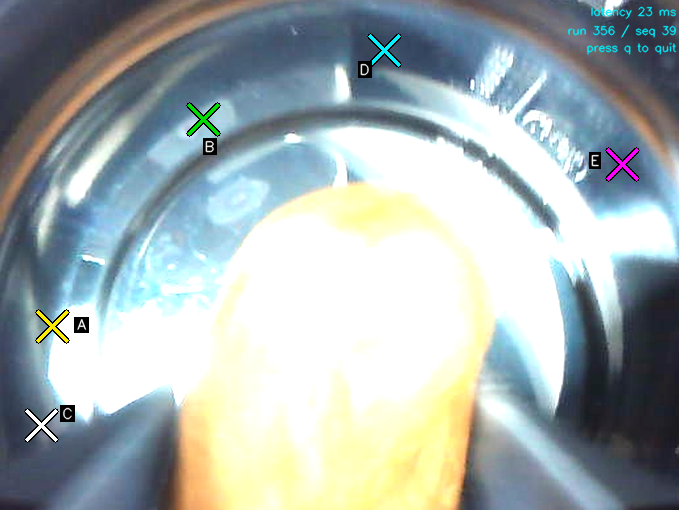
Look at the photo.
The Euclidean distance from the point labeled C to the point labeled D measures 13.6 cm.
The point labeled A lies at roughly 16.3 cm from the camera.
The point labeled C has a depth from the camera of 15.9 cm.
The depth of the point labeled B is 16.8 cm.
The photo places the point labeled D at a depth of 15.9 cm.
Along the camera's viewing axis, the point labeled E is 15.6 cm out.
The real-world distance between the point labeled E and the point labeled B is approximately 11.3 cm.
